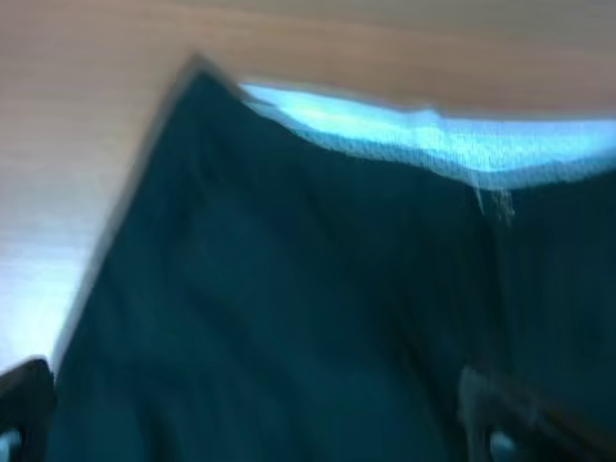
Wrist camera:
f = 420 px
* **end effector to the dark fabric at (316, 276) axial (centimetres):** 17.0
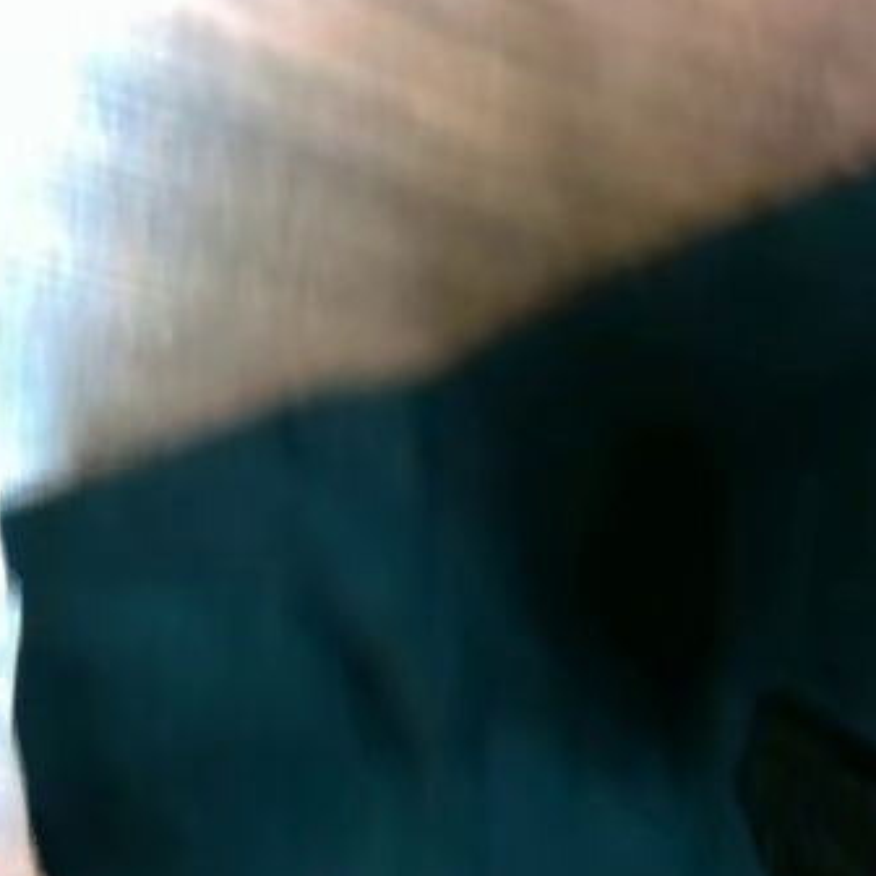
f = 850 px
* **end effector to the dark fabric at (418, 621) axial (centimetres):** 2.1
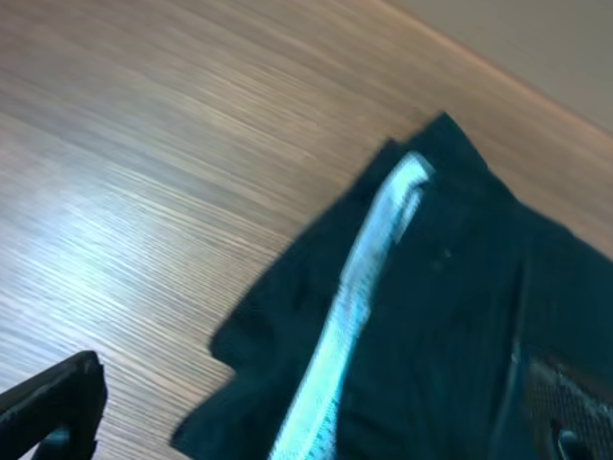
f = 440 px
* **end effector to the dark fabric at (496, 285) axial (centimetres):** 20.4
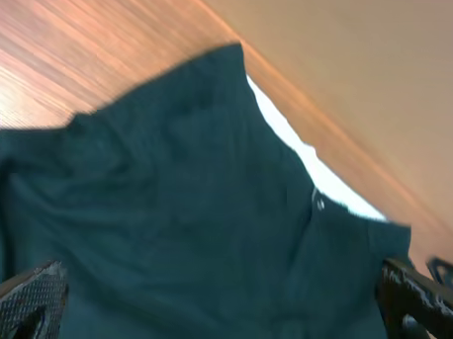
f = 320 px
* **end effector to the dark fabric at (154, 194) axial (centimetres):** 21.0
